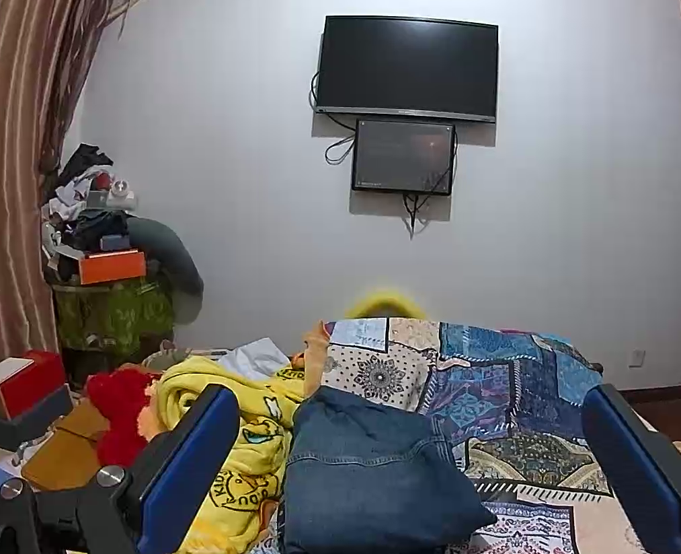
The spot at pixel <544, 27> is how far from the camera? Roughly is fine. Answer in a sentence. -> That's 1.4 m.
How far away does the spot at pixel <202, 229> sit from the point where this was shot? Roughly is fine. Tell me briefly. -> 1.8 m from the camera.
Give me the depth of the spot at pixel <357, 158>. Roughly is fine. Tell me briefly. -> 1.6 m.
